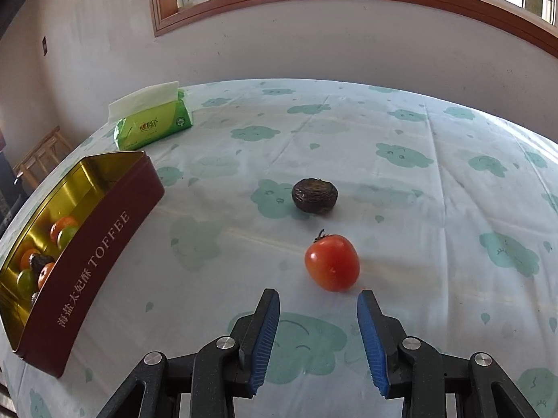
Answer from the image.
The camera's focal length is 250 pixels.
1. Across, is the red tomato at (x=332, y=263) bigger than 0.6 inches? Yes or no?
Yes
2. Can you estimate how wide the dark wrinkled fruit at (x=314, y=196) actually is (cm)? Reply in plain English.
Measured across, the dark wrinkled fruit at (x=314, y=196) comes to 3.5 centimetres.
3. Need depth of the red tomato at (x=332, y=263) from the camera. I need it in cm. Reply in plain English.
The red tomato at (x=332, y=263) lies at roughly 14.0 centimetres from the camera.
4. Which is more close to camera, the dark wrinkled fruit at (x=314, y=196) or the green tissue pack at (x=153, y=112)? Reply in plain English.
Comparing the dark wrinkled fruit at (x=314, y=196) with the green tissue pack at (x=153, y=112), the nearer to the camera is the dark wrinkled fruit.
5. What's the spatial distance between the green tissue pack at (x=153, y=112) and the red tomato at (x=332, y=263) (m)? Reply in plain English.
The estimated distance from the red tomato at (x=332, y=263) to the green tissue pack at (x=153, y=112) is 0.361 metres.
